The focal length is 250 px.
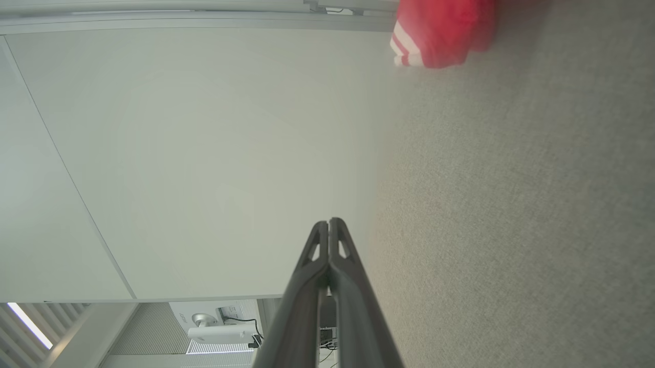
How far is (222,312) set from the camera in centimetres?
129.4

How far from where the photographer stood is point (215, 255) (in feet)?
3.140

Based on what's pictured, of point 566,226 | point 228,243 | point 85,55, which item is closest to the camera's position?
point 566,226

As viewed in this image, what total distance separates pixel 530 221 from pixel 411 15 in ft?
0.462

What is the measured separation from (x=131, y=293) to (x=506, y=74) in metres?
1.342

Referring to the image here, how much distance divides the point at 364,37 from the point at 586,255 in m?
0.686

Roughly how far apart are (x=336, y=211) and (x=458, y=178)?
0.687 m

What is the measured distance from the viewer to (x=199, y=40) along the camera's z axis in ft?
2.022

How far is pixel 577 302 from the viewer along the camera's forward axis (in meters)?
0.121

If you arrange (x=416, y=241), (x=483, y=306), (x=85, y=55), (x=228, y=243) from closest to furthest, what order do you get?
(x=483, y=306), (x=416, y=241), (x=85, y=55), (x=228, y=243)

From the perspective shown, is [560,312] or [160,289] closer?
[560,312]

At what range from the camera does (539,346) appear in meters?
0.142

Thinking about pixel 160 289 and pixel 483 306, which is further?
pixel 160 289

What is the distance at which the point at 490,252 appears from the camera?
0.172 meters

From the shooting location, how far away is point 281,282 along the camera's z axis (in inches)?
41.45

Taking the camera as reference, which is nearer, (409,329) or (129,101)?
(409,329)

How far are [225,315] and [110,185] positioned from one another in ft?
2.779

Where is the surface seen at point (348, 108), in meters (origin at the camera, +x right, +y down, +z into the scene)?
(0.062, -0.277, 0.717)

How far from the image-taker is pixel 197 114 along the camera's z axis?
2.305 ft

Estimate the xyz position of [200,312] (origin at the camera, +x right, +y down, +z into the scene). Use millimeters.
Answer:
(-641, 546, 1270)

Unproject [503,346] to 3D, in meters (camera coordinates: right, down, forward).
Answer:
(0.119, 0.096, 0.166)

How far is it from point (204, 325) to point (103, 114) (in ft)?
3.556

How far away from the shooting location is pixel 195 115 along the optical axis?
70.2 cm
